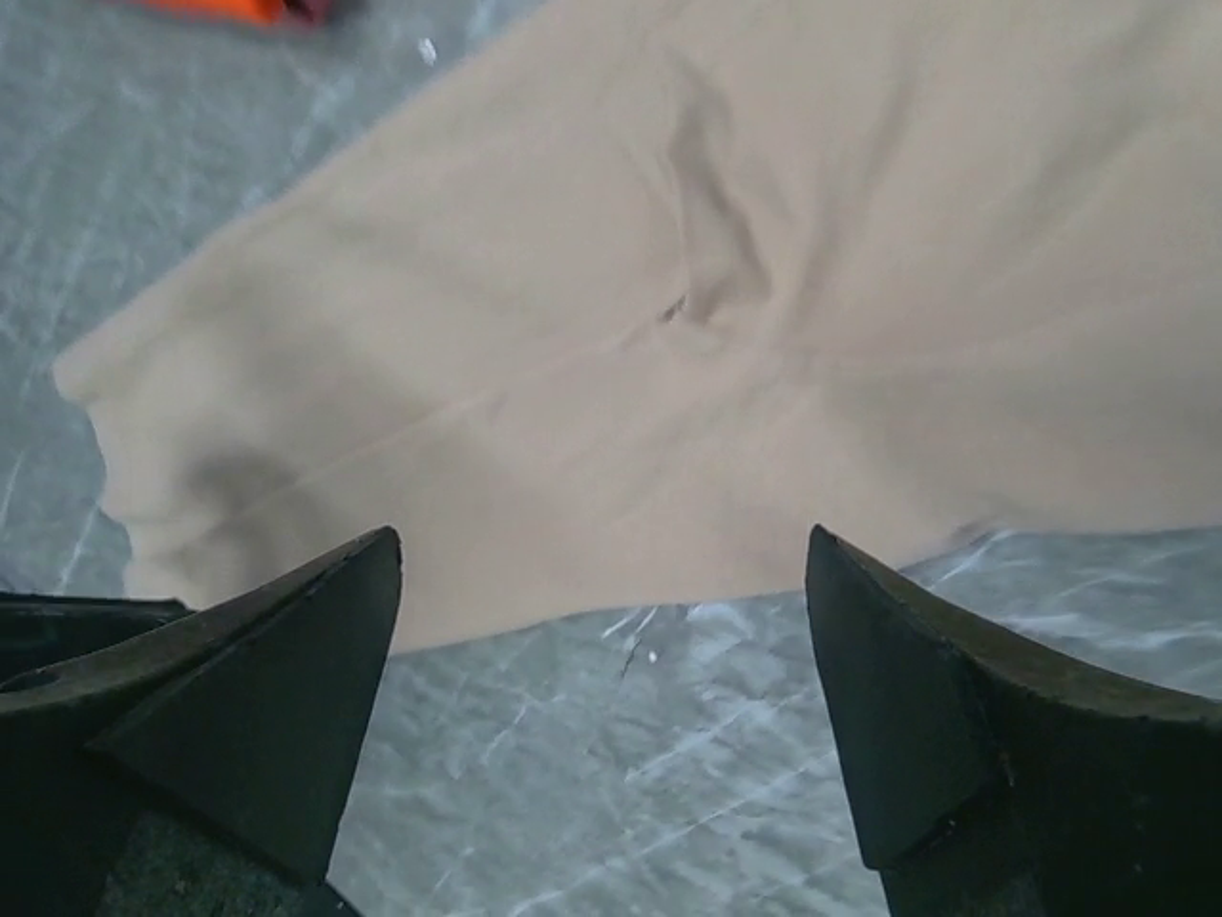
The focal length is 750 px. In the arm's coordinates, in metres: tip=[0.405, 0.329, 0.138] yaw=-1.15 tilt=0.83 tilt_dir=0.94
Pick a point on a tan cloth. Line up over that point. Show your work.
Tan cloth: pixel (631, 325)
Where the gripper would land: (786, 453)
Error right in the image ≈ -0.059 m
Error up in the image ≈ 0.043 m
Image right, in the arm's axes = (cos(yaw), sin(yaw)) = (cos(-1.15), sin(-1.15)) = (0.408, -0.913)
Image up, in the arm's axes = (-sin(yaw), cos(yaw)) = (0.913, 0.408)
Move = error right × image right + error up × image up = -0.059 × (0.408, -0.913) + 0.043 × (0.913, 0.408) = (0.015, 0.071) m
New position = tip + move = (0.405, 0.329) + (0.015, 0.071) = (0.420, 0.400) m
Length of the move = √(0.015² + 0.071²) = 0.073 m
Already lined up (within 0.02 m)? 0.073 ≥ 0.02, so no
